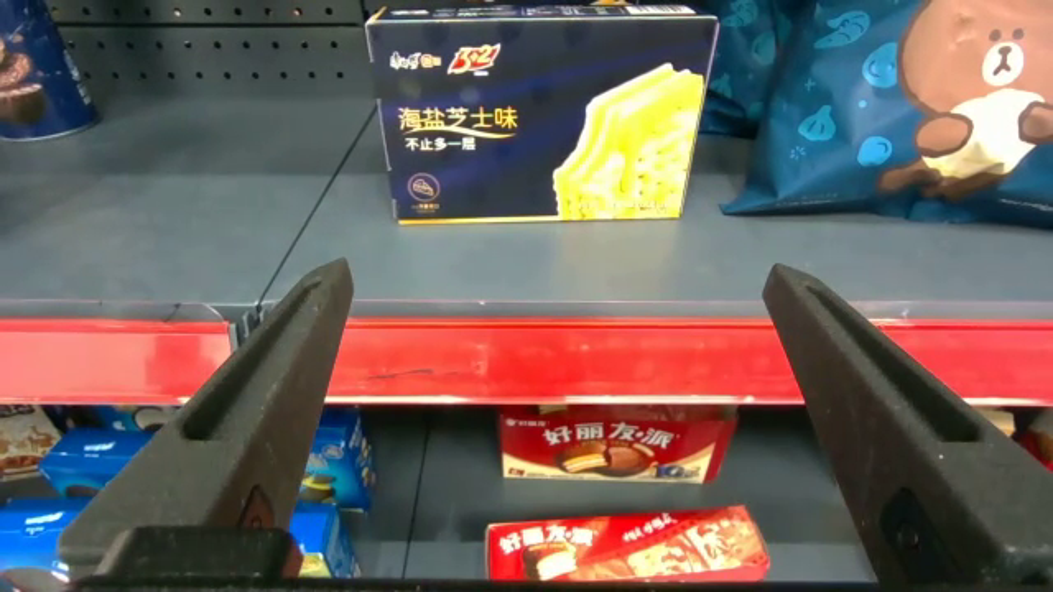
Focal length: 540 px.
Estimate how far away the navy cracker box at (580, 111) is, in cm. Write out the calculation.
True size ≈ 16.5 cm
Opposite edges: (378, 114), (701, 110)
Apparent size = √((701 - 378)² + (114 - 110)²) = 323 px
Distance from the camera = focal length × true size / apparent size = 540 × 16.5 / 323 = 27.6 cm
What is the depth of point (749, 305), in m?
0.250
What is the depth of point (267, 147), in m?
0.392
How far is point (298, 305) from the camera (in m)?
0.108
